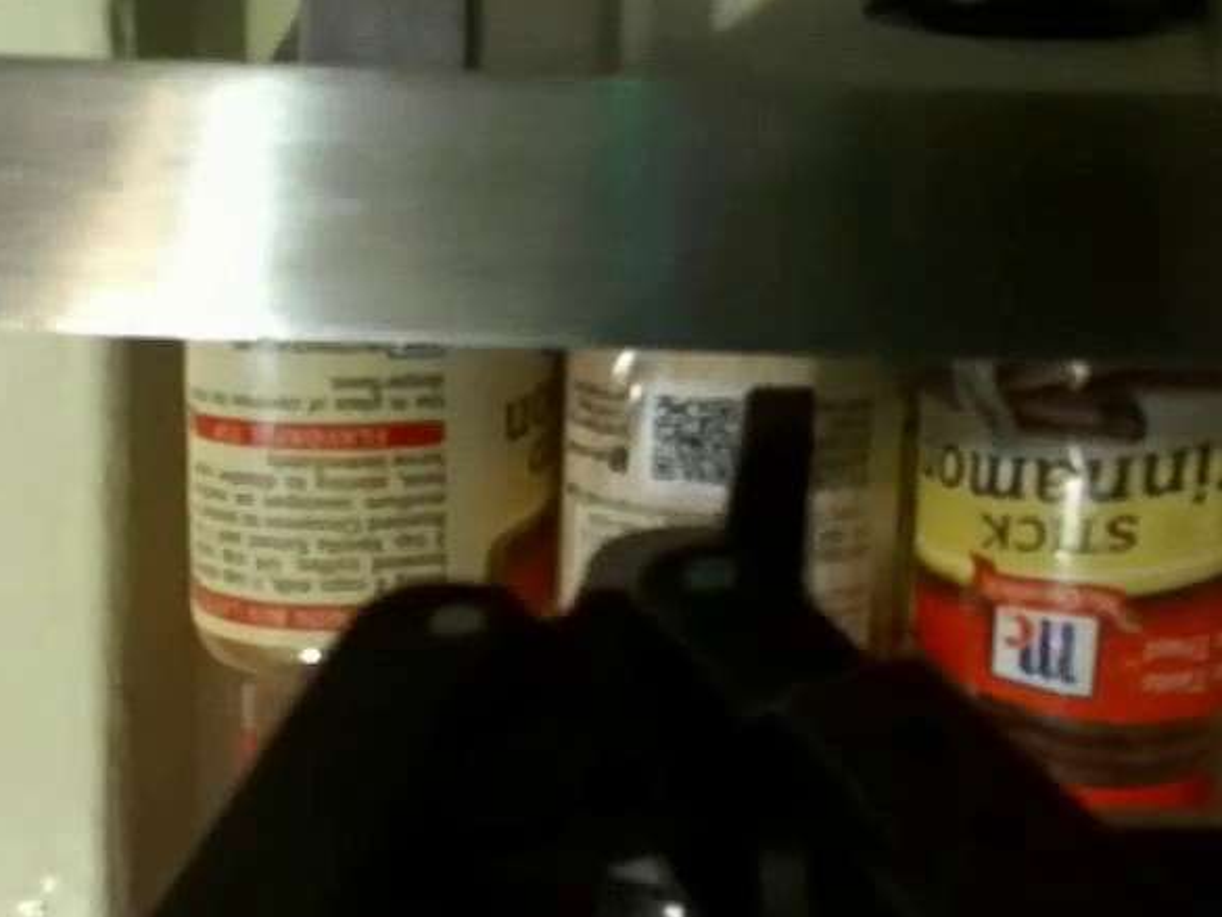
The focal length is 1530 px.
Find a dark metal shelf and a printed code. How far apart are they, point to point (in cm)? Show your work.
Dark metal shelf: pixel (951, 209), depth ≈ 13.4 cm
Printed code: pixel (844, 466), depth ≈ 17.5 cm
Difference across the image ≈ 2.8 cm
Depth difference = 17.5 - 13.4 = 4.1 cm
Distance = √(difference across the image² + depth difference²) = √(2.8² + 4.1²) = 5.0 cm
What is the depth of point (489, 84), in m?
0.13
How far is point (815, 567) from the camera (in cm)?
17.4
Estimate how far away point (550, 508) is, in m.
0.19
